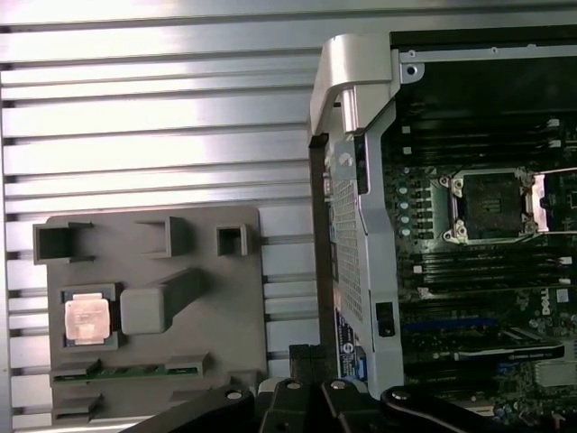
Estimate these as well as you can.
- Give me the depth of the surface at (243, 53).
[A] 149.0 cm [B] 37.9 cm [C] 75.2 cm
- B
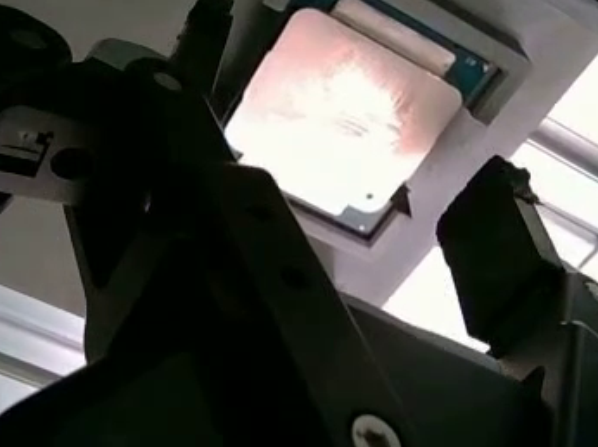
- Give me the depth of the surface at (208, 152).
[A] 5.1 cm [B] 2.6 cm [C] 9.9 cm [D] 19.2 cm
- C
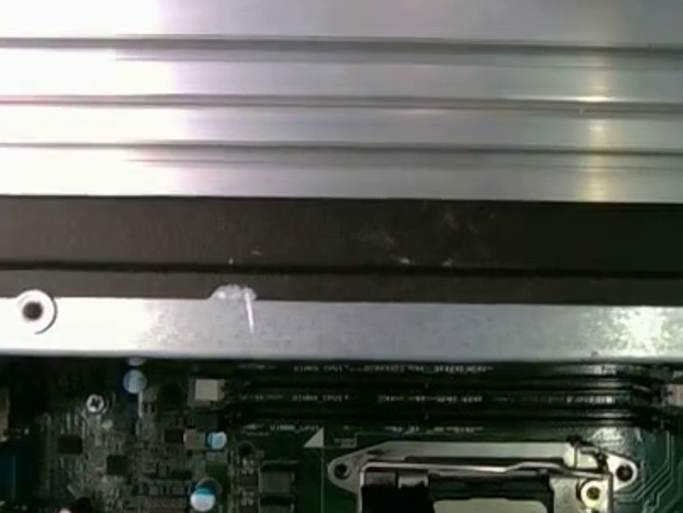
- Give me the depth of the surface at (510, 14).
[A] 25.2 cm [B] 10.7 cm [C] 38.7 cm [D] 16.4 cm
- A
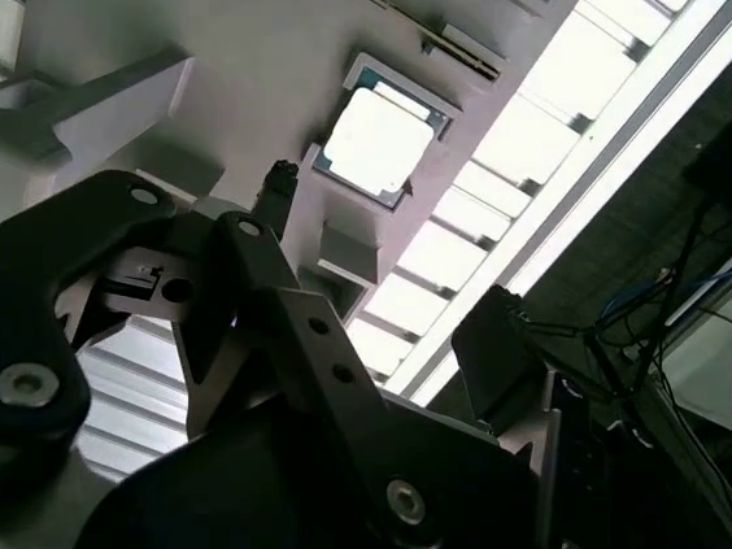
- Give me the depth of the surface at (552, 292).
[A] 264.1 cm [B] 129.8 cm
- B
